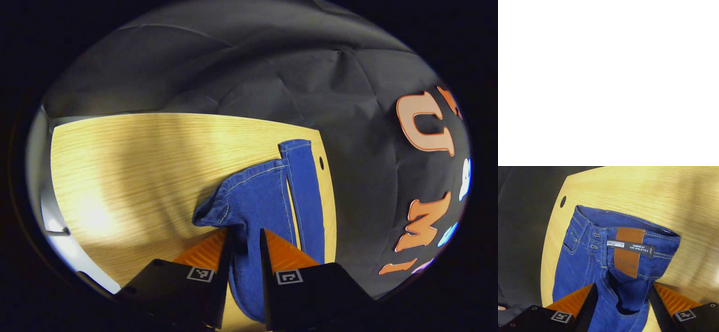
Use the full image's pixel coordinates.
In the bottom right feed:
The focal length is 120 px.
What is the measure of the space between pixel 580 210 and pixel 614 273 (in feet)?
0.664

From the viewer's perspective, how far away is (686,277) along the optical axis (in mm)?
108

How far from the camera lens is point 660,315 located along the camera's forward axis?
8.7 centimetres

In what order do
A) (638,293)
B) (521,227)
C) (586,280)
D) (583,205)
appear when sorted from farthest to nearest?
(521,227)
(583,205)
(586,280)
(638,293)

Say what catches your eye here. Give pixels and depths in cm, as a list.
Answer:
- jeans (604,262): 16.1 cm

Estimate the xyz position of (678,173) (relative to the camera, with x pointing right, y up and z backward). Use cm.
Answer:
(9.5, 11.7, -11.1)

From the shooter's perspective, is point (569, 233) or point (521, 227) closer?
point (569, 233)

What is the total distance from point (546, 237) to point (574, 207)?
1.035 ft

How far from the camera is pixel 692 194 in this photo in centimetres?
10.1

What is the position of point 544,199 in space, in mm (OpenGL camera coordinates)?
(-313, 252, -460)

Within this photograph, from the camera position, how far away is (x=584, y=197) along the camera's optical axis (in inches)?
11.23

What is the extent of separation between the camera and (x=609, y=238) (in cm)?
15.0

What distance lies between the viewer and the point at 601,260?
0.537 ft

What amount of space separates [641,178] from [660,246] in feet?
0.446

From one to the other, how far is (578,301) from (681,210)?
16.2cm

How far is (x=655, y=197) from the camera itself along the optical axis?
0.140 metres

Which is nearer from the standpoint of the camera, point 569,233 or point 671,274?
point 671,274

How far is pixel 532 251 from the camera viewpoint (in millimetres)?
550
